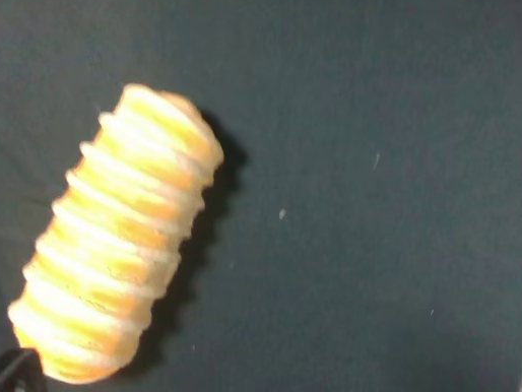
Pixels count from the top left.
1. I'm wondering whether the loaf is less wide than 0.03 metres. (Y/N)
N
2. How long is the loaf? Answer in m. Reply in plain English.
Approximately 0.144 metres.
